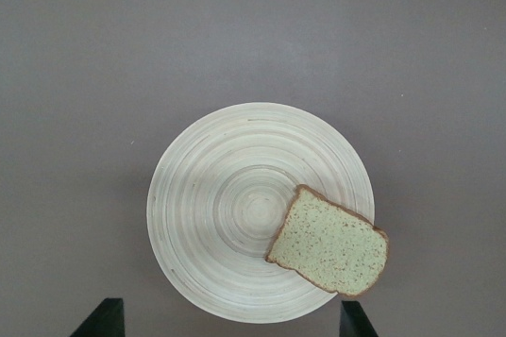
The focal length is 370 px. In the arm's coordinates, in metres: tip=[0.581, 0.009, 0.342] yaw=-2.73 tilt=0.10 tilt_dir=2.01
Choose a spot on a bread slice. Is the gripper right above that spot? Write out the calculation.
Bread slice: pixel (324, 241)
Going straight down, the gripper lands at: (248, 169)
Offset right in the image ≈ 0.098 m
Offset up in the image ≈ -0.091 m
Image right, in the arm's axes = (cos(yaw), sin(yaw)) = (cos(-2.73), sin(-2.73)) = (-0.916, -0.400)
Image up, in the arm's axes = (-sin(yaw), cos(yaw)) = (0.400, -0.916)
Move = offset right × image right + offset up × image up = 0.098 × (-0.916, -0.400) + (-0.091) × (0.400, -0.916) = (-0.126, 0.044) m
New position = tip + move = (0.581, 0.009) + (-0.126, 0.044) = (0.455, 0.053) m
Distance to move = √((-0.126)² + 0.044²) = 0.133 m
Lined up (within 0.02 m)? 0.133 ≥ 0.02, so no
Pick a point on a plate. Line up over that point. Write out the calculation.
Plate: pixel (226, 179)
Going straight down, the gripper lands at: (248, 169)
Offset right in the image ≈ -0.031 m
Offset up in the image ≈ -0.014 m
Image right, in the arm's axes = (cos(yaw), sin(yaw)) = (cos(-2.73), sin(-2.73)) = (-0.916, -0.400)
Image up, in the arm's axes = (-sin(yaw), cos(yaw)) = (0.400, -0.916)
Move = offset right × image right + offset up × image up = -0.031 × (-0.916, -0.400) + (-0.014) × (0.400, -0.916) = (0.023, 0.025) m
New position = tip + move = (0.581, 0.009) + (0.023, 0.025) = (0.604, 0.034) m
Distance to move = √(0.023² + 0.025²) = 0.034 m
Lined up before moving (within 0.02 m)? 0.034 ≥ 0.02, so no
